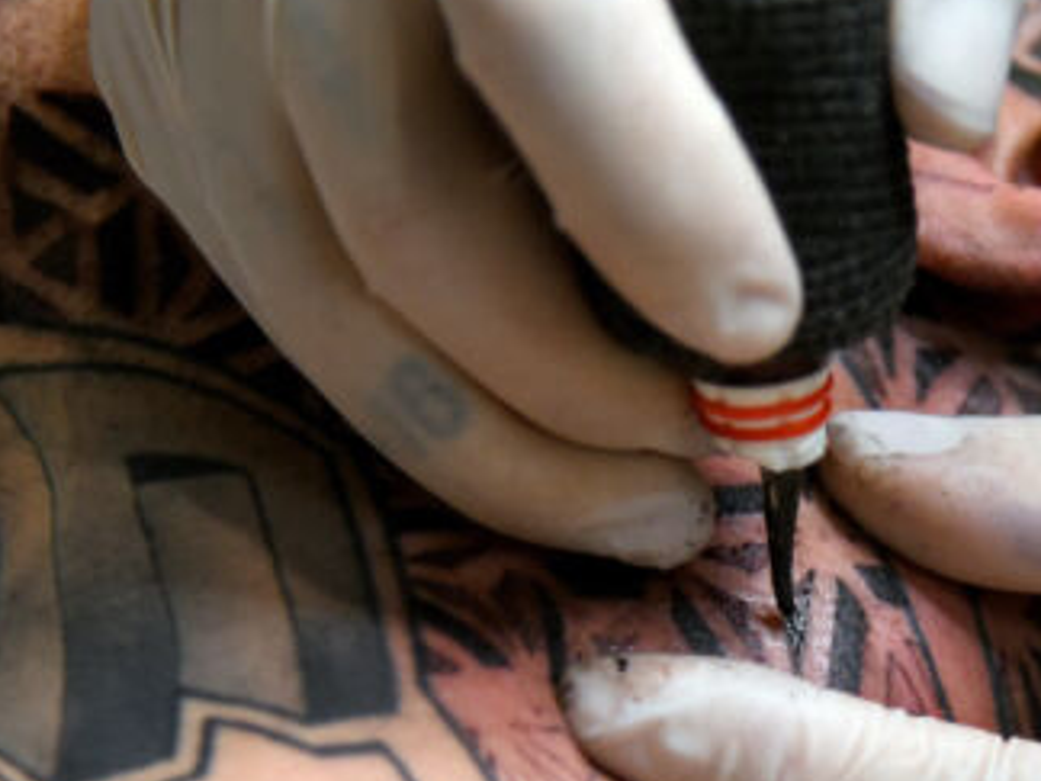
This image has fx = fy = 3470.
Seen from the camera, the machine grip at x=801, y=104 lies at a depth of thirty-five centimetres.
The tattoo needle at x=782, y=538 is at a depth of thirty-nine centimetres.
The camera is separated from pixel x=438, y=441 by thirty-nine centimetres.
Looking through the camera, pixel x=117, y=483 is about thirty-nine centimetres away.
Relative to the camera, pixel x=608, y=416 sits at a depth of thirty-eight centimetres.
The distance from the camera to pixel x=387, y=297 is thirty-eight centimetres.
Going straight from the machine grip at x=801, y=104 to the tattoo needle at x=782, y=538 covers six centimetres.
